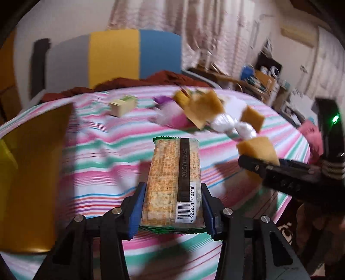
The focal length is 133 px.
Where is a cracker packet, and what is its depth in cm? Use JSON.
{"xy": [172, 178], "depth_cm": 11.1}
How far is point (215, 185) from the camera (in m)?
0.175
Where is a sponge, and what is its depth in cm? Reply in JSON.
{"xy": [257, 148], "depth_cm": 14.8}
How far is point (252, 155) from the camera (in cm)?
15.2
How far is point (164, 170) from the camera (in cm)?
11.7
